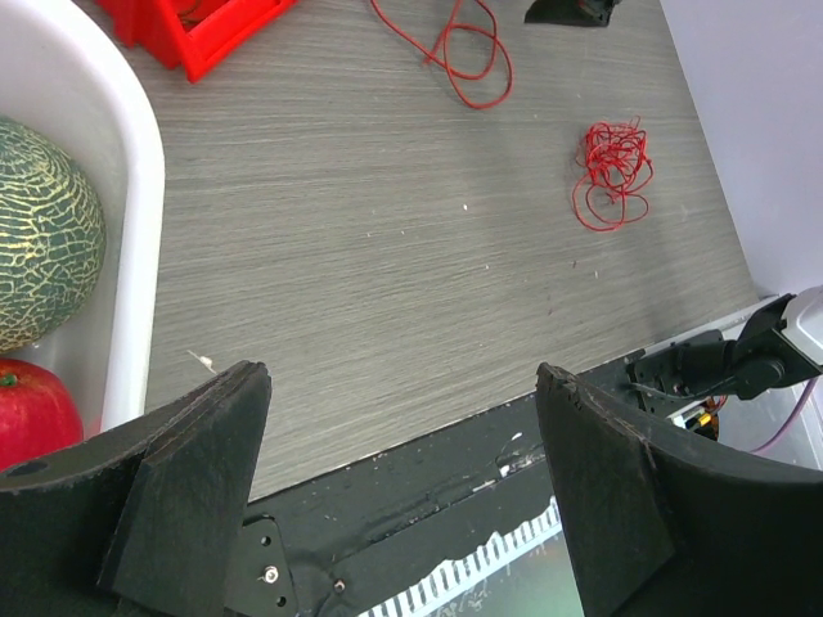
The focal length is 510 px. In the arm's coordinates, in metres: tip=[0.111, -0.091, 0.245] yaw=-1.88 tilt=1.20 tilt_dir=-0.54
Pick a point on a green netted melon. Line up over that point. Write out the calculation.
Green netted melon: at (53, 225)
Spot straight below the gripper: (236, 414)
Offset right in the picture ≈ -0.107 m
Offset up in the picture ≈ 0.074 m
Picture right, in the arm's axes = (cos(yaw), sin(yaw)) = (cos(-1.88), sin(-1.88)) = (-0.304, -0.953)
Picture up, in the arm's axes = (-sin(yaw), cos(yaw)) = (0.953, -0.304)
Move = offset right · picture right + offset up · picture up = -0.107 · (-0.304, -0.953) + 0.074 · (0.953, -0.304) = (0.103, 0.079) m
Goal = tip + move = (0.111, -0.091) + (0.103, 0.079) = (0.214, -0.012) m
Distance to move = √(0.103² + 0.079²) = 0.130 m
Lined up before moving (within 0.02 m)? 0.130 ≥ 0.02, so no
